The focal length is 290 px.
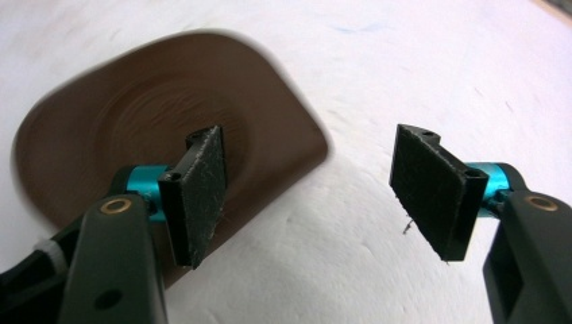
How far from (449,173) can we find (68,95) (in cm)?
14.5

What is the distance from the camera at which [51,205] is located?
0.101 meters

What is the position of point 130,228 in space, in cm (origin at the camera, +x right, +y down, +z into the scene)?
(-3.3, 1.4, 6.3)

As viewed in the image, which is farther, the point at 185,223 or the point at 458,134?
the point at 458,134

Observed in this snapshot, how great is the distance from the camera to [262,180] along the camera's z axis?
13.6 cm

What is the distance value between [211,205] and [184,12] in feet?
0.431

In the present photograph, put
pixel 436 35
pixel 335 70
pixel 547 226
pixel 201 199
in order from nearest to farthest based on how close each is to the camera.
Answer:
pixel 547 226
pixel 201 199
pixel 335 70
pixel 436 35

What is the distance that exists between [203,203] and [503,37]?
284 millimetres

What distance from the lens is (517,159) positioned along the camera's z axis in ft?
0.605

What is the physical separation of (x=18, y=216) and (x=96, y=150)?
0.110ft

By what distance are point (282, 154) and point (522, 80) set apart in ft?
0.684

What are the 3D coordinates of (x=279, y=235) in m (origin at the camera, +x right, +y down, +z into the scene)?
(-0.002, 0.032, 0.130)

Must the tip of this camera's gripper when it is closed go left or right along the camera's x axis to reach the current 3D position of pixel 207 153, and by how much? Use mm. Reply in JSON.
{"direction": "left", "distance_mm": 34}

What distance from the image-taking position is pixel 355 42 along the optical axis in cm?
19.5

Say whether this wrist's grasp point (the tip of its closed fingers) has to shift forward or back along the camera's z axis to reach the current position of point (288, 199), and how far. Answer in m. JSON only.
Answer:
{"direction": "forward", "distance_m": 0.025}

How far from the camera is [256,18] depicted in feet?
0.599

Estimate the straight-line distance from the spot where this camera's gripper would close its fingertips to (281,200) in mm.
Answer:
28

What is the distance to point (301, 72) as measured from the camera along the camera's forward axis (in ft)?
0.566

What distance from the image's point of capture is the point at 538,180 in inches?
7.12

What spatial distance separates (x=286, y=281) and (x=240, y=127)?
73 millimetres

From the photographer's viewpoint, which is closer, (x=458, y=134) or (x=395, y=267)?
(x=395, y=267)

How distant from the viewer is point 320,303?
122 millimetres

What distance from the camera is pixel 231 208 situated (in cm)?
13.1

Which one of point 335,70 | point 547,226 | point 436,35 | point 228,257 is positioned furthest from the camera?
point 436,35

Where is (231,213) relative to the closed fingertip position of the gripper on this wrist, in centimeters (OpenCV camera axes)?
(-3.3, 1.4, 1.8)

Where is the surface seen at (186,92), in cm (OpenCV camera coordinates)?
(-4.7, -3.4, 14.0)
